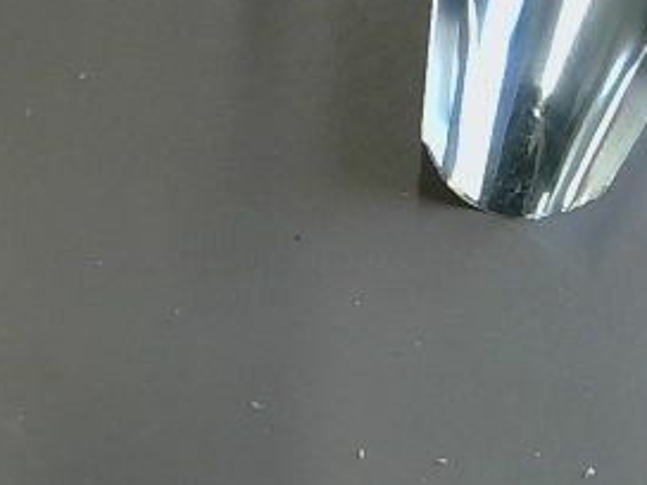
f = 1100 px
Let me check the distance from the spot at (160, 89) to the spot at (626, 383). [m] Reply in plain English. The spot at (626, 383) lies at a distance from the spot at (160, 89) of about 0.205m.
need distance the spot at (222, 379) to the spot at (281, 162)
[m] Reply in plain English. The distance from the spot at (222, 379) to the spot at (281, 162) is 0.085m.
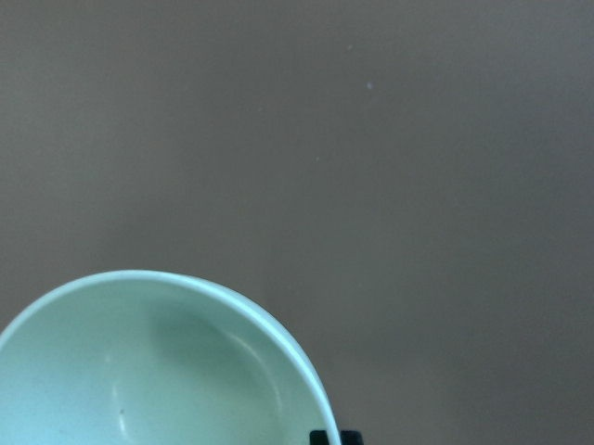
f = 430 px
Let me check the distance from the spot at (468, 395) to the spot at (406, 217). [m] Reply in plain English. The spot at (406, 217) lies at a distance from the spot at (468, 395) of about 0.084m.
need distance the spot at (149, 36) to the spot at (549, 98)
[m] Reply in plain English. The distance from the spot at (149, 36) to the spot at (549, 98) is 0.211m.
